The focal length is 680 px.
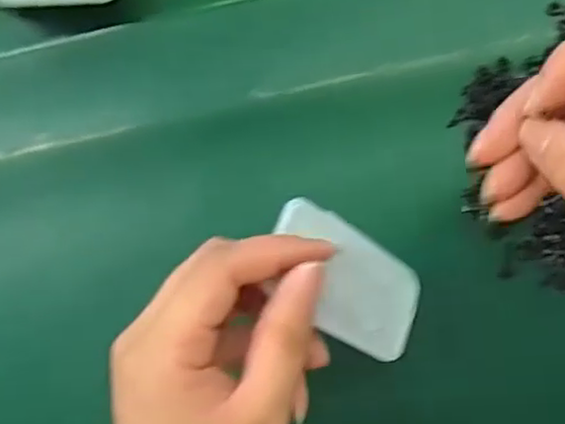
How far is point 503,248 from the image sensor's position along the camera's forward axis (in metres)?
0.328

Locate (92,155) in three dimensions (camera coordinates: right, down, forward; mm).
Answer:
(-94, -28, 348)

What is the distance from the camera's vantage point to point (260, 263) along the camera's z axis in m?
0.236

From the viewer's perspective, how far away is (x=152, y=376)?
0.721 ft

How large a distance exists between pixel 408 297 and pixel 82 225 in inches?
6.81

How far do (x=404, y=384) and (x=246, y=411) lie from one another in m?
0.134

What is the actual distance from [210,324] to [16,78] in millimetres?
192

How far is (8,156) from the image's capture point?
0.346 metres

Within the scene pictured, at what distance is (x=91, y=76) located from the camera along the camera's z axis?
35.2 centimetres

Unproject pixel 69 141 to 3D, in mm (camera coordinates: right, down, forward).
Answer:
(-105, -35, 348)

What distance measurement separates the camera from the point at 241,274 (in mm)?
231

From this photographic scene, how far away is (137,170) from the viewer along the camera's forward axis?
1.141 ft

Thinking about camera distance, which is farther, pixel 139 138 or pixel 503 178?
pixel 139 138

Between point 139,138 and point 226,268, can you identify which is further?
point 139,138

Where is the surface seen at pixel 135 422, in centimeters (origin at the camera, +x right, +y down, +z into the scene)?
(-4.7, 6.8, 22.3)

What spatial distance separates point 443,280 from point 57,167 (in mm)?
201

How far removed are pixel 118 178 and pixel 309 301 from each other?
14.9 cm

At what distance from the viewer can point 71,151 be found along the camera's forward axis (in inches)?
13.69

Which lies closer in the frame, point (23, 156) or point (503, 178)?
point (503, 178)

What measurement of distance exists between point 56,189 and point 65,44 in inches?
2.83

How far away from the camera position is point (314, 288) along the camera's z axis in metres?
0.242
